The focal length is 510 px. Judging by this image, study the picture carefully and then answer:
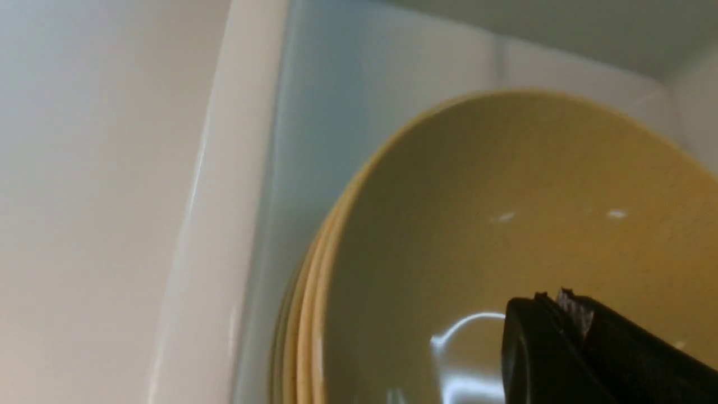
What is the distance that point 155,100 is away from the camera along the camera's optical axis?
0.999 feet

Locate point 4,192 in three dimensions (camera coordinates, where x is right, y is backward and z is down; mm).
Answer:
(-179, -256, -8)

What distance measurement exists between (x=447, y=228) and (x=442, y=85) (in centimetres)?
17.2

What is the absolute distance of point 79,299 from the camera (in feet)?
0.814

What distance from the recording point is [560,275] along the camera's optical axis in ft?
0.849

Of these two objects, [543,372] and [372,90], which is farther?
[372,90]

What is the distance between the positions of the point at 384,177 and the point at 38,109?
0.206 meters

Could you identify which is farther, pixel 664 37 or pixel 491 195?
pixel 664 37

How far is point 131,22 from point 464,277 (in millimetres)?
256

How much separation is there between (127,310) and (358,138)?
17.3 cm

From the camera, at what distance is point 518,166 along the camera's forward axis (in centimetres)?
24.0

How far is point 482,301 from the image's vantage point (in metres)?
0.259

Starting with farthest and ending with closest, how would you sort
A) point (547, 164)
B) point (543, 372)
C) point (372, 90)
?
point (372, 90) → point (547, 164) → point (543, 372)

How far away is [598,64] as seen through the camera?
1.362 ft

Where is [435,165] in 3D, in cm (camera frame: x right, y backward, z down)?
(3.2, -22.0, -1.8)

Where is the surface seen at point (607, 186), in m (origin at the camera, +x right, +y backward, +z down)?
(0.118, -0.243, -0.010)

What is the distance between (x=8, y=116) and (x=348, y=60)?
209mm

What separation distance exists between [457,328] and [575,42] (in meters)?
0.266

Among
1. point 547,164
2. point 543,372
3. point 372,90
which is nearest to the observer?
point 543,372

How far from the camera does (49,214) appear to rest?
0.259m

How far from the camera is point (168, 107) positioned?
1.002 ft

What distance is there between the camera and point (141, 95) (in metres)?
0.303

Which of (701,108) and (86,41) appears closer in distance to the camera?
(86,41)
